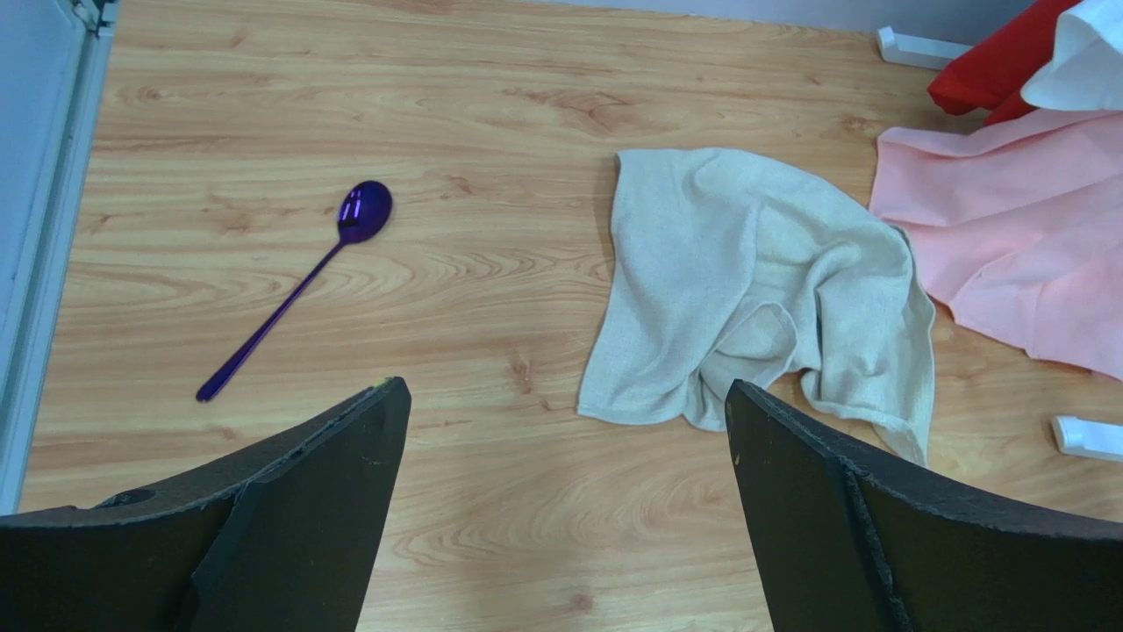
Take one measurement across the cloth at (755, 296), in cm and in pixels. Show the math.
Real span ≈ 30.1 cm
Edge pixels: (613, 278), (933, 320)
Apparent span = √((933 - 613)² + (320 - 278)²) = 323 px
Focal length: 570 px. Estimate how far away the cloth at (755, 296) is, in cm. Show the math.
Distance from the camera = focal length × real span / apparent span = 570 × 30.1 / 323 = 53.1 cm
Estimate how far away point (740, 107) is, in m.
0.618
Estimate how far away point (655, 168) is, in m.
0.538
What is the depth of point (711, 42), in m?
0.649
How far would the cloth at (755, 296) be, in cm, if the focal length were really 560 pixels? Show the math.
Distance from the camera = focal length × real span / apparent span = 560 × 30.1 / 323 = 52.2 cm
